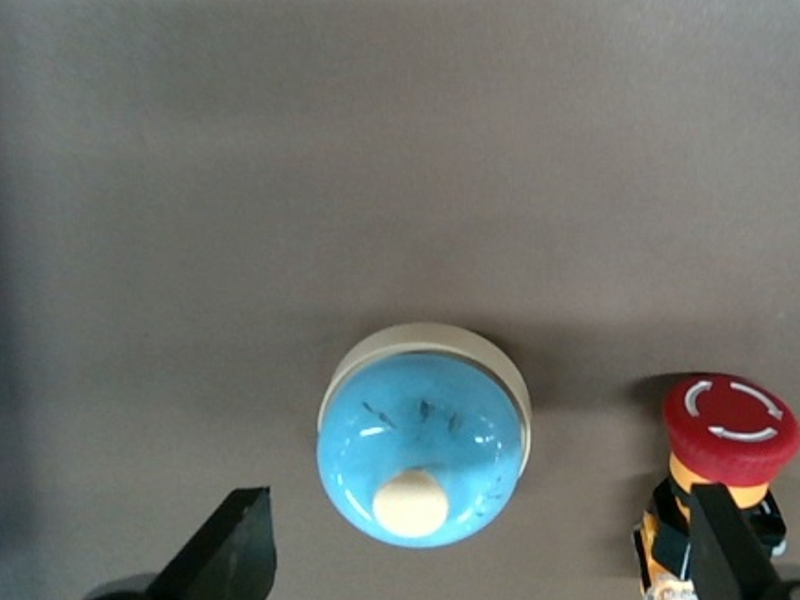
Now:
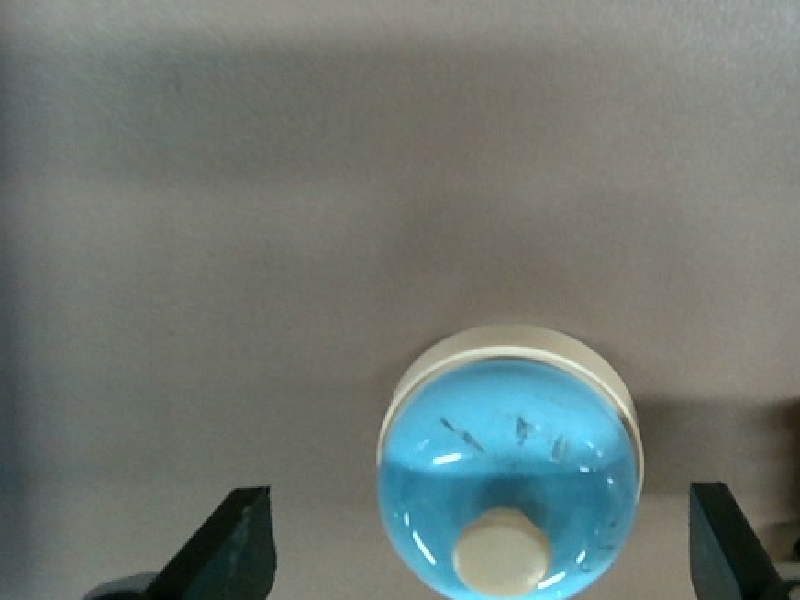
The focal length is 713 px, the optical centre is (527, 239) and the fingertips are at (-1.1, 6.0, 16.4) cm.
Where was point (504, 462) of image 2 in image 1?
[411, 435]
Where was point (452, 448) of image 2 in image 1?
[373, 424]
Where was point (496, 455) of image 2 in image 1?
[404, 430]
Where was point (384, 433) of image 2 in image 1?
[323, 411]
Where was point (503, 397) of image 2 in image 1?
[411, 385]
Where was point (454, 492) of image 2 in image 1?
[374, 457]
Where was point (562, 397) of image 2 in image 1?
[459, 383]
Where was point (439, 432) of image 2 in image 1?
[362, 412]
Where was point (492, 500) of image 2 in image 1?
[403, 463]
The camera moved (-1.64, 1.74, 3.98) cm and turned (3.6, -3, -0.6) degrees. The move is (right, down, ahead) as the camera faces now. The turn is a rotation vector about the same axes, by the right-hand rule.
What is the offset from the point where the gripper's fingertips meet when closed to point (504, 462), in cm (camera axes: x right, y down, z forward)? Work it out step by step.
Match in image 1: (411, 435)
Lens distortion: small
Without the rotation = (411, 435) rotated by (-3.6, 3, 0.6) degrees = (445, 481)
Disparity in x = 445 − 504 = -59 px
Pixels from centre = 445 − 527 = -82 px
Depth = (focal length × move right − pixels from centre × move ahead) ÷ disparity = (713 × (-1.64) − (-82) × 3.98) ÷ (-59) = (-1169.32 − (-326.36)) ÷ (-59) = -842.96 ÷ (-59) = 14.3 cm
Right of the camera = (x − centre x) × depth ÷ focal length = (504 − 527) × 14.3 ÷ 713 = -0.5 cm
Down from the camera = (y − centre y) × depth ÷ focal length = (462 − 239) × 14.3 ÷ 713 = 4.5 cm
Offset = (right, down, depth) − fingertips = (-0.5, 4.5, 14.3) − (-1.1, 6.0, 16.4) = (0.6, -1.5, -2.1) cm
Would the fingertips close on that exact spot? maybe
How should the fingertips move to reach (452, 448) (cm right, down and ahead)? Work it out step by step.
Match in image 1: (373, 424)
Lens distortion: small
Without the rotation = (373, 424) rotated by (-3.6, 3, 0.6) degrees = (407, 469)
Disparity in x = 407 − 452 = -45 px
Pixels from centre = 407 − 527 = -120 px
Depth = (focal length × move right − pixels from centre × move ahead) ÷ disparity = (713 × (-1.64) − (-120) × 3.98) ÷ (-45) = (-1169.32 − (-477.6)) ÷ (-45) = -691.72 ÷ (-45) = 15.4 cm
Right of the camera = (x − centre x) × depth ÷ focal length = (452 − 527) × 15.4 ÷ 713 = -1.6 cm
Down from the camera = (y − centre y) × depth ÷ focal length = (448 − 239) × 15.4 ÷ 713 = 4.5 cm
Offset = (right, down, depth) − fingertips = (-1.6, 4.5, 15.4) − (-1.1, 6.0, 16.4) = (-0.5, -1.5, -1.0) cm
Would the fingertips close on that exact spot? maybe
